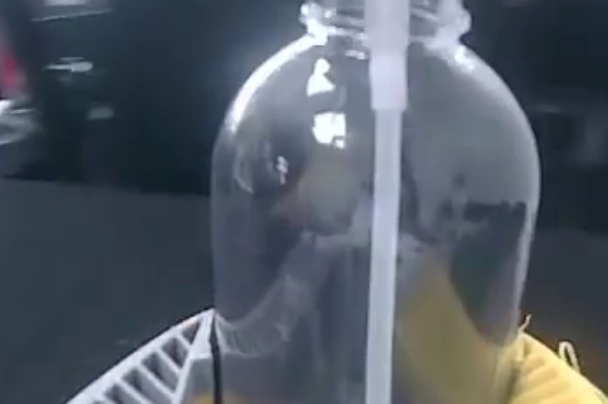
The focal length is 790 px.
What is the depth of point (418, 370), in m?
0.098
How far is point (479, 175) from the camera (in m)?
0.095
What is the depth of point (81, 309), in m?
0.397
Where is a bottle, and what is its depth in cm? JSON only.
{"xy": [330, 147], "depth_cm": 9.3}
